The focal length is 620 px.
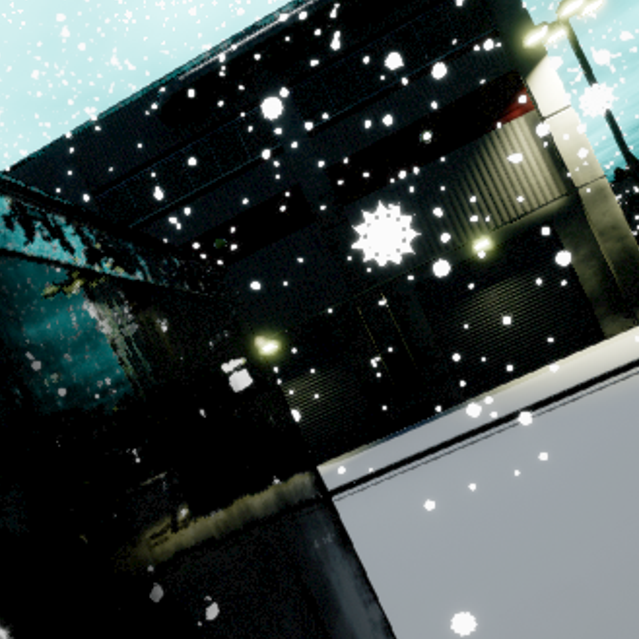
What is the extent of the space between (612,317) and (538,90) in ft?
25.6

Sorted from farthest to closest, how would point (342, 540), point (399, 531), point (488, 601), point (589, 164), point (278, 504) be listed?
point (589, 164) > point (399, 531) > point (488, 601) > point (342, 540) > point (278, 504)

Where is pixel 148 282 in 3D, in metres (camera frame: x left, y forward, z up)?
(0.60, 2.17, 0.12)

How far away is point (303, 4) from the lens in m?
21.4

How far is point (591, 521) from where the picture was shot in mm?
8091

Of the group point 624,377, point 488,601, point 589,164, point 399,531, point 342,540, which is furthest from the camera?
point 589,164

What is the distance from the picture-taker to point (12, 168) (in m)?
23.6

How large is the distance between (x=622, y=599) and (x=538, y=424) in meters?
8.95

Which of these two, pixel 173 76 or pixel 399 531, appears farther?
pixel 173 76

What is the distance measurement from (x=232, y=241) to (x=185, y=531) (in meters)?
21.6

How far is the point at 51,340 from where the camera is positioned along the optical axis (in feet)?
4.55

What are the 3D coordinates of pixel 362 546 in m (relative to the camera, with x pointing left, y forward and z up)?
(-0.79, 11.27, -4.27)

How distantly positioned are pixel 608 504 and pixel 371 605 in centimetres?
647

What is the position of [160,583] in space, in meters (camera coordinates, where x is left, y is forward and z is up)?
(0.36, 1.32, -0.59)

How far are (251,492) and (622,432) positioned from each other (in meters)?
10.9

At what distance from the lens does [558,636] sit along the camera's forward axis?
5.82 metres

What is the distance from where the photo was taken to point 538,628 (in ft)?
20.0

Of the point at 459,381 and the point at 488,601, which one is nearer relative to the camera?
the point at 488,601

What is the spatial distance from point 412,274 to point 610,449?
12.0 meters

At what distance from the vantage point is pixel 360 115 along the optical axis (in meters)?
22.3

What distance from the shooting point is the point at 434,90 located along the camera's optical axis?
22.1m

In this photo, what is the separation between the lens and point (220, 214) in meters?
22.8

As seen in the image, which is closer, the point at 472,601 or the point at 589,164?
the point at 472,601
